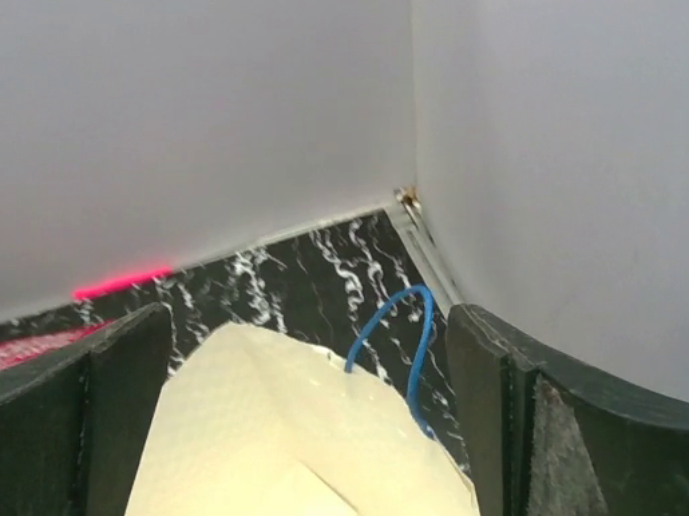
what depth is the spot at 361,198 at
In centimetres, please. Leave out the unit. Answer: 89.3
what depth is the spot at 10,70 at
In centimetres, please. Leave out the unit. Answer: 61.4
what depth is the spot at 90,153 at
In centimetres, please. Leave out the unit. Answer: 70.8
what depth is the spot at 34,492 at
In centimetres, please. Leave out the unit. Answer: 7.2
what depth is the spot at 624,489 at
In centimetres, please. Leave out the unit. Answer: 6.2
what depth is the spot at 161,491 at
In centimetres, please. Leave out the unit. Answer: 43.0
